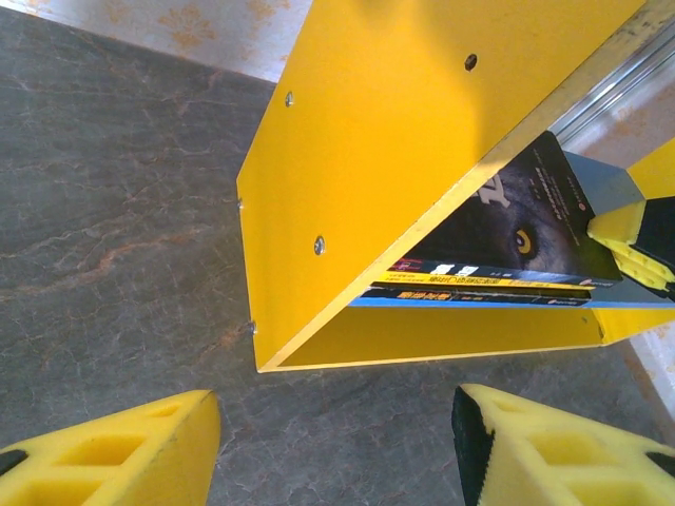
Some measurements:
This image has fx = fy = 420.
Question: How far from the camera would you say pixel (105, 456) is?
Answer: 7.3 centimeters

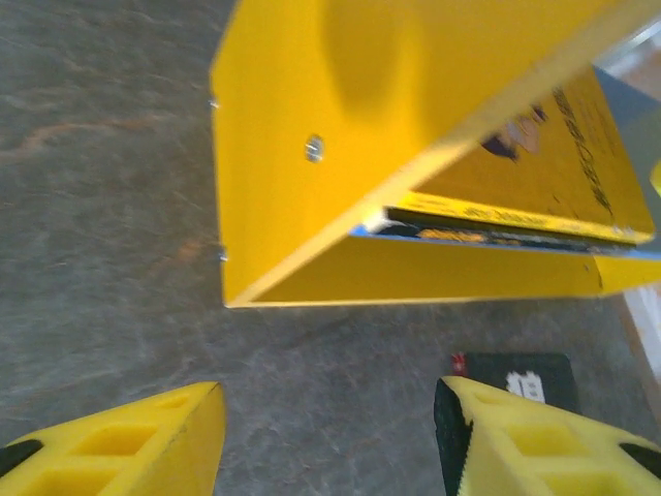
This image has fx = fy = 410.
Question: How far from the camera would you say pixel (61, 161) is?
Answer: 25.2 centimeters

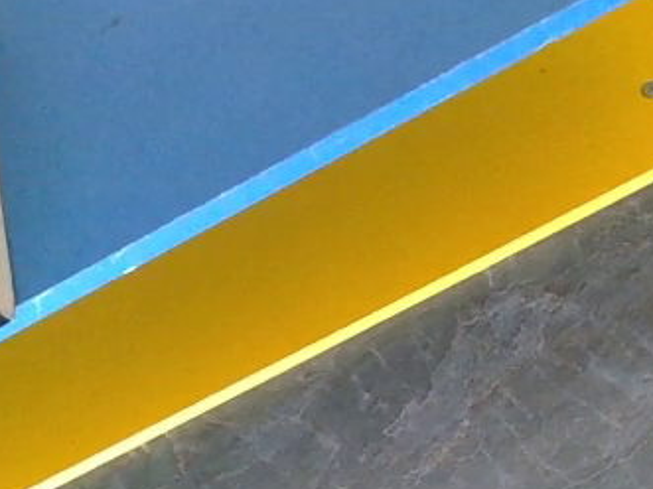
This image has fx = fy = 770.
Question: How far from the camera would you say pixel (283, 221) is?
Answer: 38.3 centimeters

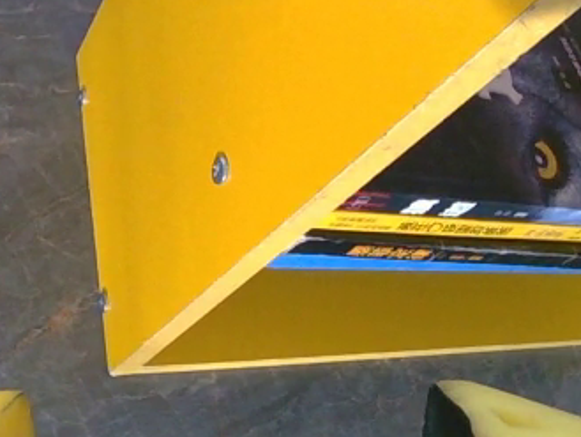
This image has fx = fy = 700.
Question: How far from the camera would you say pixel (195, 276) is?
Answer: 27.1 centimeters

